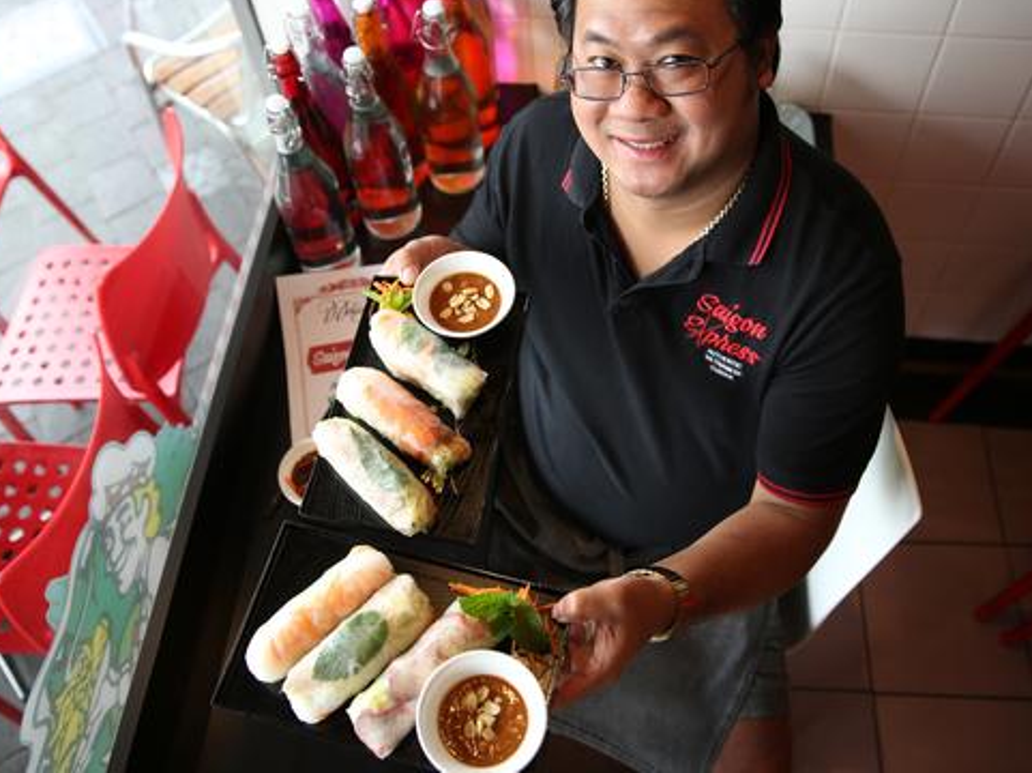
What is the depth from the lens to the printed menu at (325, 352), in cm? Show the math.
Opposite edges: (289, 274), (304, 438)
Physical size parallel to the image plane ≈ 28.5 cm
Apparent size = sqrt((304 - 289)^2 + (438 - 274)^2) = 165 px
Focal length ≈ 790 px
Depth = focal length * physical size / apparent size = 790 * 28.5 / 165 = 136.5 cm
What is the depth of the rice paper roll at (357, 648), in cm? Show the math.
Opposite edges: (292, 711), (423, 591)
Physical size parallel to the image plane ≈ 20.4 cm
Apparent size = sqrt((423 - 292)^2 + (711 - 591)^2) = 178 px
Depth = focal length * physical size / apparent size = 790 * 20.4 / 178 = 90.5 cm
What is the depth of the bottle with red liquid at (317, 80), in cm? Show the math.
Opposite edges: (293, 11), (342, 134)
Physical size parallel to the image plane ≈ 22.9 cm
Apparent size = sqrt((342 - 293)^2 + (134 - 11)^2) = 132 px
Depth = focal length * physical size / apparent size = 790 * 22.9 / 132 = 137.1 cm
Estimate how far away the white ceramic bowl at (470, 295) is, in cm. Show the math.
Opposite edges: (411, 295), (515, 294)
Physical size parallel to the image plane ≈ 14.7 cm
Apparent size = sqrt((515 - 411)^2 + (295 - 294)^2) = 104 px
Depth = focal length * physical size / apparent size = 790 * 14.7 / 104 = 111.7 cm
